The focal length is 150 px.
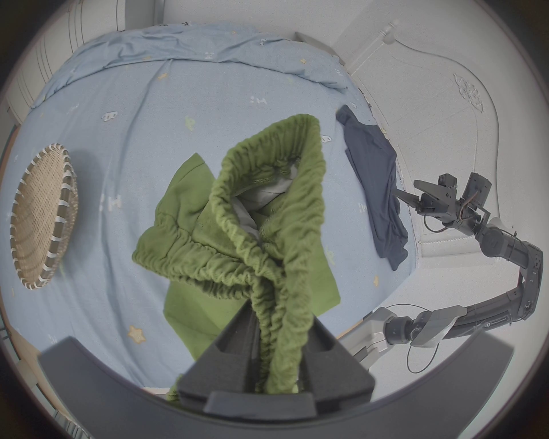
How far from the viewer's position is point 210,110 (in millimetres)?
290

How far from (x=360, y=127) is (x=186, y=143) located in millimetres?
603

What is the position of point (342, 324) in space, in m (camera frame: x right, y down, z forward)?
(0.178, 0.275, 0.318)

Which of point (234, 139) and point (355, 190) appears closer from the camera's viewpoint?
point (234, 139)

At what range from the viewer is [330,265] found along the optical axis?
0.335 m

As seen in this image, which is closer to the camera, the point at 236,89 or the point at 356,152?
the point at 236,89

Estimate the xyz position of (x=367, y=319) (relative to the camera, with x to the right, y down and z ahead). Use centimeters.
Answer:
(28.9, 31.1, 35.8)

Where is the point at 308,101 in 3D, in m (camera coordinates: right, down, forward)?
(0.121, -0.422, 0.436)

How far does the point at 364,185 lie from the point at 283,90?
16.55 inches

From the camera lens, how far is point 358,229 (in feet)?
1.304

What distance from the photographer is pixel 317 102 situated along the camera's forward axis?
1.493 feet

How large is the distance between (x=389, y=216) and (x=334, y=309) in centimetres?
39.8

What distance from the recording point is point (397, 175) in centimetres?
59.6

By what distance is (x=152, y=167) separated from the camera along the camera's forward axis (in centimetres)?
22.3

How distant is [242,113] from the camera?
322 millimetres

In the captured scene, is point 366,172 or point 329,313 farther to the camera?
point 366,172

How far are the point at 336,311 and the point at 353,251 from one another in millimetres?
166

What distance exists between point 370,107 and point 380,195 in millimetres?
637

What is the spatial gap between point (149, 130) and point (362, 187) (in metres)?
0.608

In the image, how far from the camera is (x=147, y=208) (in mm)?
211

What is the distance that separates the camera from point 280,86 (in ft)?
1.317

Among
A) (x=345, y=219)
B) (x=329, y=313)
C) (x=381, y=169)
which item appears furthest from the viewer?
(x=381, y=169)

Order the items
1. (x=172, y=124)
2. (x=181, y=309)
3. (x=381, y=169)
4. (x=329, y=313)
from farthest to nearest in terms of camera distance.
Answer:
(x=381, y=169) → (x=329, y=313) → (x=172, y=124) → (x=181, y=309)
